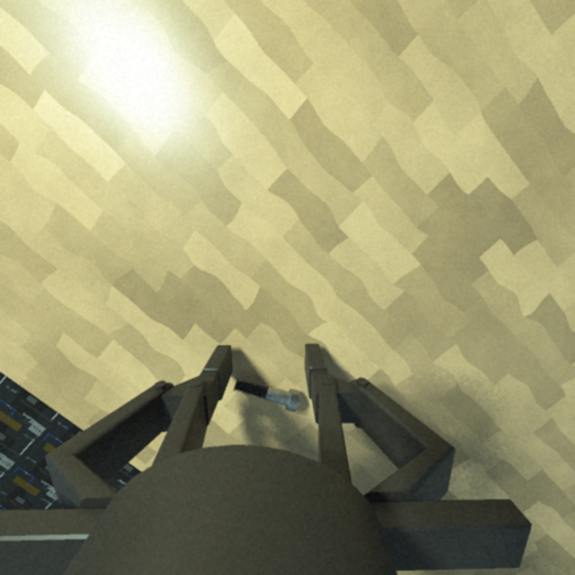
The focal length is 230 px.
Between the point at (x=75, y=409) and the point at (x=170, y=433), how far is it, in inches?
5.2 in.

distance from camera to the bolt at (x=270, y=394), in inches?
5.5 in.

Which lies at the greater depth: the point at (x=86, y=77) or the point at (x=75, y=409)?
The point at (x=75, y=409).

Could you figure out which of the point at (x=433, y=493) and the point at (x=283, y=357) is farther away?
The point at (x=283, y=357).

